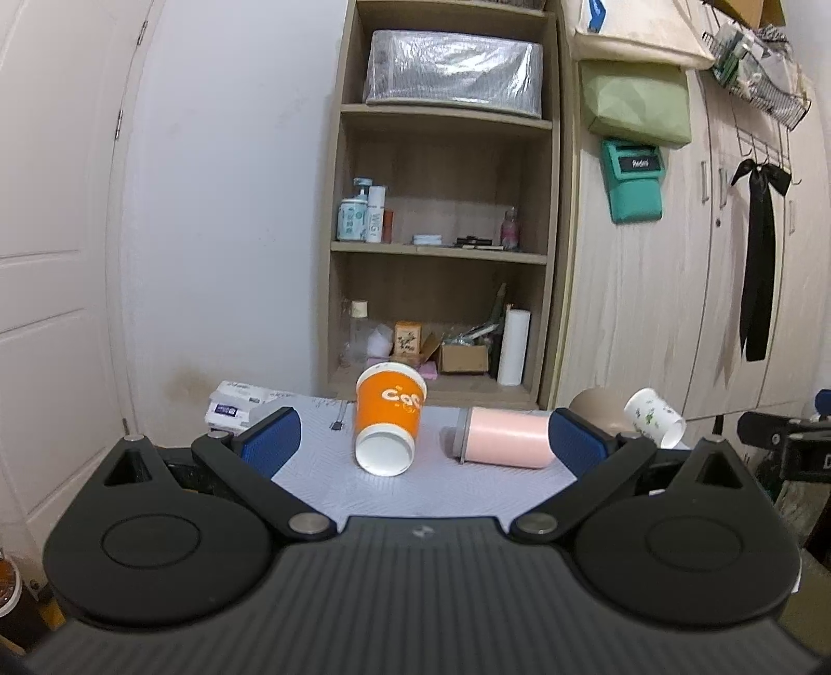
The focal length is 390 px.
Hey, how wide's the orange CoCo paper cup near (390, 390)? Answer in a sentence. I'd estimate 0.067 metres.
